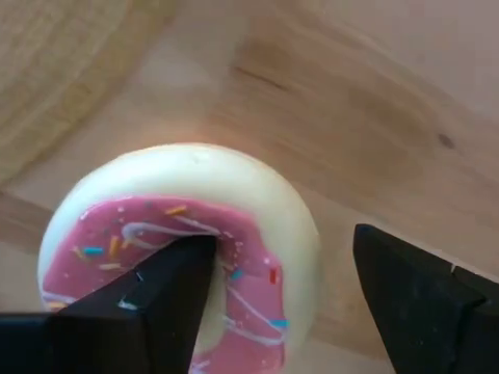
1. Could you work out the full three-part move from my fingertips to the pink donut @ [174, 191]? [millimetres] Roughly is fine. Tell me briefly.
It's 32 millimetres to the left, 23 millimetres up and 13 millimetres back.
